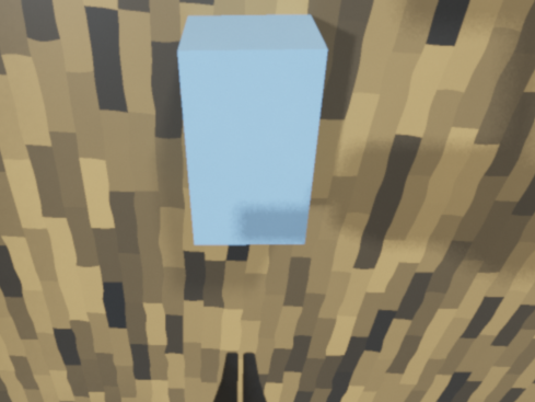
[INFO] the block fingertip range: 104mm.
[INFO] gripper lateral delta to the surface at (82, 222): Left 93mm.
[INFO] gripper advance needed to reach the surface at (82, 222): 151mm.
